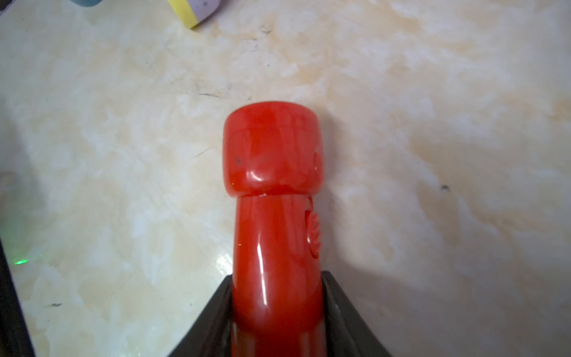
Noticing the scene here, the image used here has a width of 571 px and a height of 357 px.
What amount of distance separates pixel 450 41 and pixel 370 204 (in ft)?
0.329

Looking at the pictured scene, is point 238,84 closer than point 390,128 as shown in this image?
No

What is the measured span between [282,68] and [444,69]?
0.093 m

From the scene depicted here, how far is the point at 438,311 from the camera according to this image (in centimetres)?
8.8

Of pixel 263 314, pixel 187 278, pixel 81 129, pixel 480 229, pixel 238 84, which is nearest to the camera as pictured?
pixel 263 314

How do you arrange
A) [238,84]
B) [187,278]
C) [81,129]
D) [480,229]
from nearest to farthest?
[480,229]
[187,278]
[238,84]
[81,129]

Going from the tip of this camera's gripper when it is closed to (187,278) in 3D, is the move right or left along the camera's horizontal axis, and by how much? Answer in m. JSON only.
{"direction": "left", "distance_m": 0.053}

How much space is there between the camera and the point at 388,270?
0.095m

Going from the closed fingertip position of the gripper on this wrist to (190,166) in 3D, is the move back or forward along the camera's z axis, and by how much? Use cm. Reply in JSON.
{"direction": "forward", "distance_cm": 3.7}

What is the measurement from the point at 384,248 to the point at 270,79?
0.115m

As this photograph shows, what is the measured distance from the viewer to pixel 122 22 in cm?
18.3

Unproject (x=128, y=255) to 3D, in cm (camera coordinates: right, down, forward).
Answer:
(-9.5, 5.0, 12.7)

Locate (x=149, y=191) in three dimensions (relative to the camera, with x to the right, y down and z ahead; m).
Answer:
(-0.087, 0.012, 0.135)

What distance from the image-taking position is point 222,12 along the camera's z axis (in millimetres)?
158

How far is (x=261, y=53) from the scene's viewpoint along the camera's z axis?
14.1 centimetres

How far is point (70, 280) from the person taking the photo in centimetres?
13.2

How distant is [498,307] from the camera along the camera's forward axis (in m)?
0.084

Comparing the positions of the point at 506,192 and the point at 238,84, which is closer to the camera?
the point at 506,192

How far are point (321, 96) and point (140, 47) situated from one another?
161 mm

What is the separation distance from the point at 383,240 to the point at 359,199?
2.1cm

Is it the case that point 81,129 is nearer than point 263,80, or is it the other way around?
point 263,80

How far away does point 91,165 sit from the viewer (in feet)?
0.496

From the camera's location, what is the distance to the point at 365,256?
98 millimetres

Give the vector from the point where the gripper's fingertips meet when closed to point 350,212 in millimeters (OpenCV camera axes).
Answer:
(37, -31, 10)

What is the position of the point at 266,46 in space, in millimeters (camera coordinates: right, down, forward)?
(-8, -83, 141)

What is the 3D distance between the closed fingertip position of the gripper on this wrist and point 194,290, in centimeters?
5.2

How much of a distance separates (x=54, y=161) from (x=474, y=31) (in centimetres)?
30.3
